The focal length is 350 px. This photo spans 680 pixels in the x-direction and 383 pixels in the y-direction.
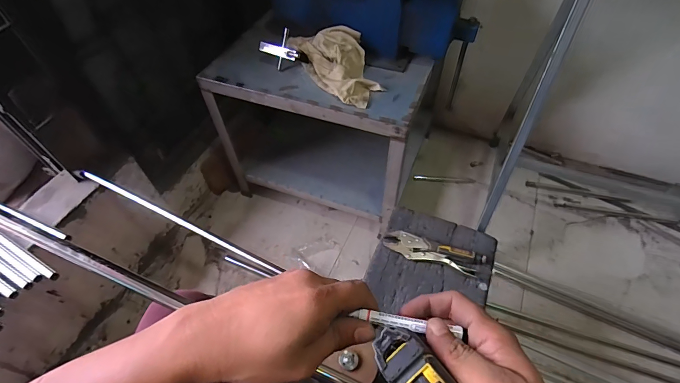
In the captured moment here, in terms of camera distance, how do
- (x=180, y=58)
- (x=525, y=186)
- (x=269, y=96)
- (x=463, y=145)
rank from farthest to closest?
(x=463, y=145)
(x=525, y=186)
(x=180, y=58)
(x=269, y=96)

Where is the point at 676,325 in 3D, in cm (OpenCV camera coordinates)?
(102.7, 40.9, 106.6)

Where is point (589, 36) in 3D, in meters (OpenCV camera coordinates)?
(0.874, -0.541, 1.224)

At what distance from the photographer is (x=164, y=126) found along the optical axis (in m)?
1.207

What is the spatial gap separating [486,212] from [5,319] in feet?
4.219

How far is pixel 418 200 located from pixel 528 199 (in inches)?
16.64

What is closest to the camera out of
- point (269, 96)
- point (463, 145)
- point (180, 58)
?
point (269, 96)

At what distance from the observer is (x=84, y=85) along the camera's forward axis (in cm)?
90.6

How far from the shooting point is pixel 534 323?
1.109 meters

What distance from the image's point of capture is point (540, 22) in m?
1.123

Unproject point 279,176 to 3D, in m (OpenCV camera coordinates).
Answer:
(-0.217, -0.054, 1.257)

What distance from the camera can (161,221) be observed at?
1232 mm

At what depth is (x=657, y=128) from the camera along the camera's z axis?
128.0 cm

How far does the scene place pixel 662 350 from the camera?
3.335 ft

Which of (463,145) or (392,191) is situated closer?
(392,191)

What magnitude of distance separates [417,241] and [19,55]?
0.951 meters

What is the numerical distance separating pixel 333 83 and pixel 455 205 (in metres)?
0.724

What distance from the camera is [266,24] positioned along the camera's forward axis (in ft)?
3.718

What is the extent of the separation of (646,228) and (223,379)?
1562 millimetres

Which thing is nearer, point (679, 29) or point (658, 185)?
point (679, 29)

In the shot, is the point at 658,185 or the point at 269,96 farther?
the point at 658,185

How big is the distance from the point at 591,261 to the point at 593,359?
30.6 cm

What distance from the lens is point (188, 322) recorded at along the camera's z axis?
0.878 ft
